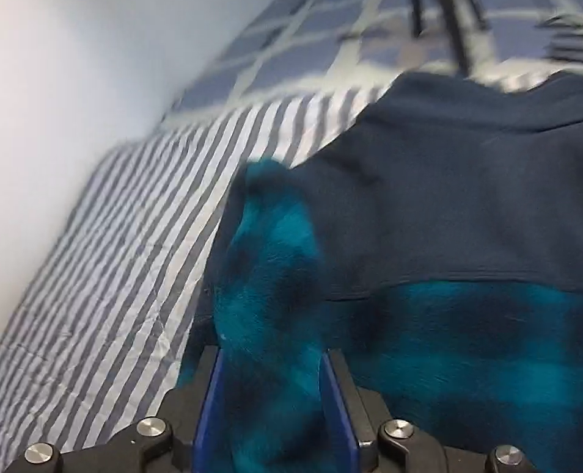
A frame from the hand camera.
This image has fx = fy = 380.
Query: Can you see whether the spot at pixel (362, 120) or the spot at pixel (467, 397) is farther from the camera?
1: the spot at pixel (467, 397) 2: the spot at pixel (362, 120)
Result: 2: the spot at pixel (362, 120)
Query: Which of these is closer to the viewer: the spot at pixel (79, 145) or the spot at pixel (405, 326)?
1: the spot at pixel (79, 145) 2: the spot at pixel (405, 326)
Result: 2: the spot at pixel (405, 326)
Query: depth of the spot at pixel (368, 7)
1: 18.7 inches 2: 38.5 inches
Result: 1: 18.7 inches
Query: the depth at the spot at pixel (483, 362)?
1: 5.1 inches 2: 2.9 inches 3: 1.7 inches
Result: 1: 5.1 inches
Query: What's the distance to the spot at pixel (122, 14) from the camera position?
1: 45.6 inches 2: 18.9 inches 3: 29.3 inches 4: 71.0 inches
Result: 2: 18.9 inches
